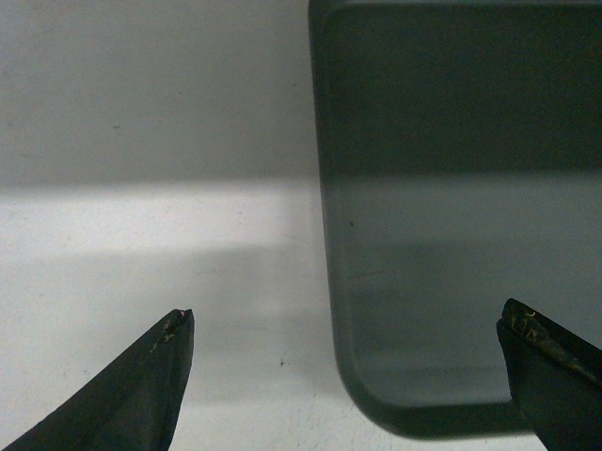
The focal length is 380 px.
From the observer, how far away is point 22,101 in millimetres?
193

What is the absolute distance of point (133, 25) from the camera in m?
0.210

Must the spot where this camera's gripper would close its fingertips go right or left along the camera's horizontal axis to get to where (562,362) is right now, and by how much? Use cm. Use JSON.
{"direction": "right", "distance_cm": 4.3}

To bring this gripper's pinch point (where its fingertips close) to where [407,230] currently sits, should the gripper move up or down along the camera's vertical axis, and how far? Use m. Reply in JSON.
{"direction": "up", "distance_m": 0.024}

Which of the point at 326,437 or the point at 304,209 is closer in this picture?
the point at 326,437

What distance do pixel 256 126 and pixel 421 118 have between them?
86mm

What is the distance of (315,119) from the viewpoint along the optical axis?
194 millimetres

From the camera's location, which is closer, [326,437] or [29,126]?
[326,437]

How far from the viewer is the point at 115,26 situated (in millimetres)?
210

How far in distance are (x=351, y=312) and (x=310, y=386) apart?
0.114ft

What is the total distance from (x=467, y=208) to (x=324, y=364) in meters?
0.100

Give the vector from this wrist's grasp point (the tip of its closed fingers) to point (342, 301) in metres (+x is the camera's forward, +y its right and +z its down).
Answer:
(0.066, 0.006, 0.007)

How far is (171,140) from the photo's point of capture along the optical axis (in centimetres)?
19.0

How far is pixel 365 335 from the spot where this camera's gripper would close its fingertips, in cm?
6.6

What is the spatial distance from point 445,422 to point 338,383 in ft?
0.149

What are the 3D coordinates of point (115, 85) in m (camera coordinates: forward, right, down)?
(0.199, -0.103, -0.078)

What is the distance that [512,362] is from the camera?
9.4cm

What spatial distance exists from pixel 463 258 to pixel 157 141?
159 mm

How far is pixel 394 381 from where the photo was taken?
0.157 metres

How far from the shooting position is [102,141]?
0.188 metres

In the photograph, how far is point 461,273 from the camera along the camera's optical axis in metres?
0.172

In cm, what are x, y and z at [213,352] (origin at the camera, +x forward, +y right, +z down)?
(15.6, -4.0, 5.0)

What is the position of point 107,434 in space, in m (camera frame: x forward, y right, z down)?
(0.065, -0.035, 0.035)

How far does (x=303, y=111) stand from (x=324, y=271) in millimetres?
85
